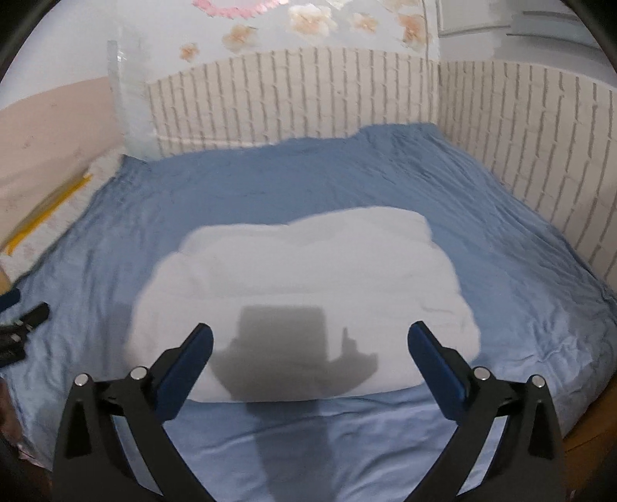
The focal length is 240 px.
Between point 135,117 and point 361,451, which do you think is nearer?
point 361,451

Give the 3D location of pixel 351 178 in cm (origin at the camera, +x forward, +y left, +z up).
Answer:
(88.2, -16.2, 30.3)

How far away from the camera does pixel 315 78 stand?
40.52 inches

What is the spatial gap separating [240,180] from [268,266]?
635 mm

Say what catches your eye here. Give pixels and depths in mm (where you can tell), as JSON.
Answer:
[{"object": "garment", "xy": [308, 271]}, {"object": "bedsheet", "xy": [501, 240], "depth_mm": 584}]

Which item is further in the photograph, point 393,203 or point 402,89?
point 402,89

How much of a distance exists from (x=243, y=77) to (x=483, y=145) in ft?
4.261

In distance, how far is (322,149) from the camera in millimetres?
1134

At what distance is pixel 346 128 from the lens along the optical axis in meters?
1.245

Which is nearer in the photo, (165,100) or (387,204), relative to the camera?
(387,204)

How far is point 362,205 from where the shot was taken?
738 mm

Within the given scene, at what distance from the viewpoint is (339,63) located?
95.9 centimetres

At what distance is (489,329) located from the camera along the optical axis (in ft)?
1.278

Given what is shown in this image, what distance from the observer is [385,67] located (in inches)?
37.77

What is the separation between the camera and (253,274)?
41.3cm

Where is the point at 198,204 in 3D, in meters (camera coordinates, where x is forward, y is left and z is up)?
(0.811, 0.419, 0.196)

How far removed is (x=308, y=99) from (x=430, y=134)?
70.1 cm

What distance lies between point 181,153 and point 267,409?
1.494m
